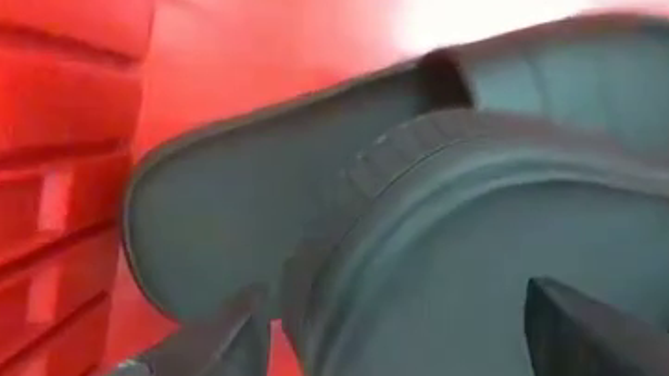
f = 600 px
Operator: How far back from the lens is the point at column 160, row 332?
Options: 18.0 cm | 12.5 cm | 25.9 cm
Robot: 25.9 cm
Operator: please estimate depth for the point at column 119, row 354
Options: 47.3 cm | 25.9 cm | 14.2 cm | 7.8 cm
Robot: 25.9 cm
Operator: Would you say the point at column 36, row 288 sits under 11 cm away from the camera?
Options: Yes | No
Robot: No
Operator: Check: the point at column 419, row 102 nearer than 14 cm to camera?
Options: Yes | No
Robot: No
Operator: Along the viewing direction, how far away is the point at column 280, row 45?
Options: 24.2 cm | 16.0 cm | 36.7 cm | 55.6 cm
Robot: 24.2 cm
Operator: Give me the depth of the point at column 653, row 139.
Options: 37.7 cm | 67.9 cm | 21.0 cm
Robot: 21.0 cm
Operator: How far off is the point at column 125, row 52 from whoever took this picture?
Options: 21.9 cm | 35.4 cm
Robot: 21.9 cm
Operator: Say how far the point at column 119, row 354 is from the point at column 125, row 52.
Options: 3.6 cm | 5.5 cm | 8.4 cm | 12.8 cm
Robot: 12.8 cm
